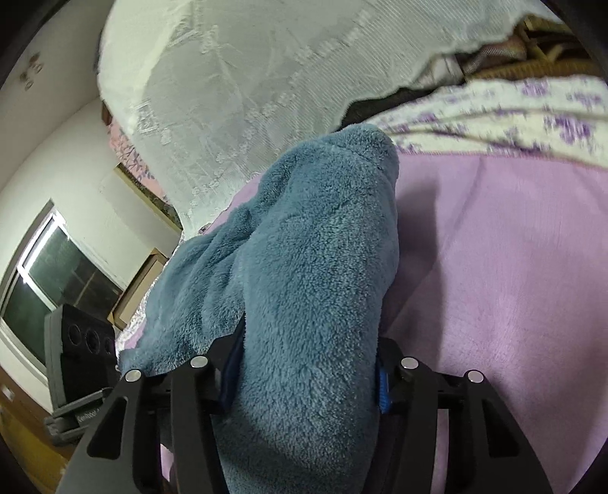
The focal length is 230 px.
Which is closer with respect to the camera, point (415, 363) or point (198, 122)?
point (415, 363)

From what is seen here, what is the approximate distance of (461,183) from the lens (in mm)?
149

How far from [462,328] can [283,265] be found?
94 millimetres

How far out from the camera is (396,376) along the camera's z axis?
0.230 ft

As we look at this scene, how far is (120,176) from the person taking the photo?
1.292 meters

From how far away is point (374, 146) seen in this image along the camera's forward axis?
127mm

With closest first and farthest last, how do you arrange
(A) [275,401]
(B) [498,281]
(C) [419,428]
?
(C) [419,428] < (A) [275,401] < (B) [498,281]

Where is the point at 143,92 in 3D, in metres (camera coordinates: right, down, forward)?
(-0.609, -0.620, 0.542)

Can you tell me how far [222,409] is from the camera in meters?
0.061

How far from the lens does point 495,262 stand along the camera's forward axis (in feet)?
0.331

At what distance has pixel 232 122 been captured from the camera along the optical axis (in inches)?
22.62

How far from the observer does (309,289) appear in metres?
0.085

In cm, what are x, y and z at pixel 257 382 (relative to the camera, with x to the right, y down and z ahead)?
(-1.7, 4.2, 7.1)

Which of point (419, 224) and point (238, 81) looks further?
point (238, 81)

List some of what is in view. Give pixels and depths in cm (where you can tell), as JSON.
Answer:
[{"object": "blanket", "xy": [494, 266], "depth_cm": 10.0}, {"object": "floral sheet", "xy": [513, 110]}, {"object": "garment", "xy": [304, 247], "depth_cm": 9.6}, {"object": "window", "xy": [46, 281]}]

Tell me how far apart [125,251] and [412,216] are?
1867mm

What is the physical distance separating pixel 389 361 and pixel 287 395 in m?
0.038

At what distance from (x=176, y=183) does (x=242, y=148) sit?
42.3cm
